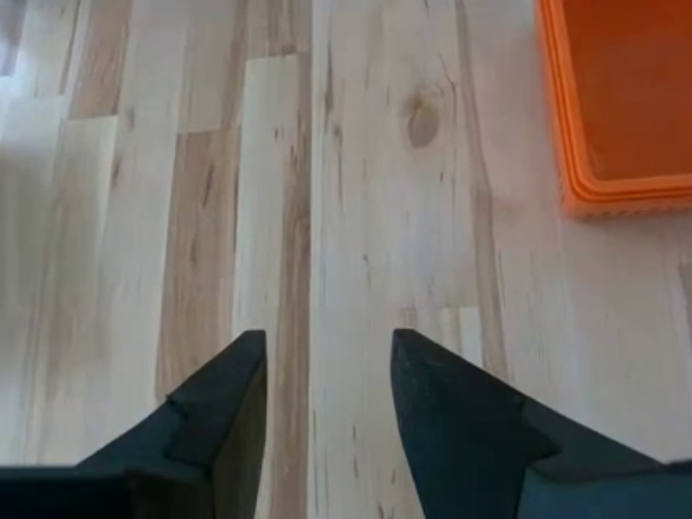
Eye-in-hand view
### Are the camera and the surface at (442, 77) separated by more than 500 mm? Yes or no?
no

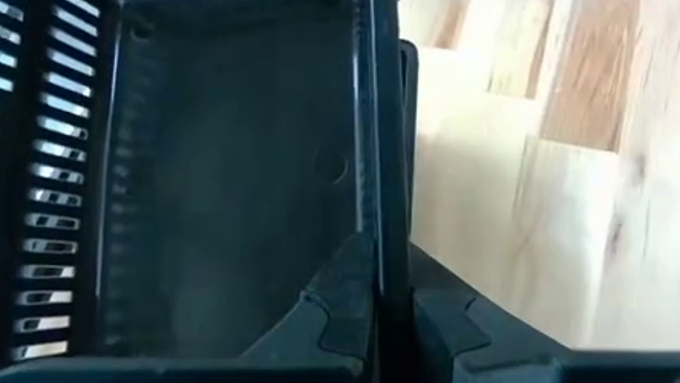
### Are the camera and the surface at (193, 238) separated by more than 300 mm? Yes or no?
no

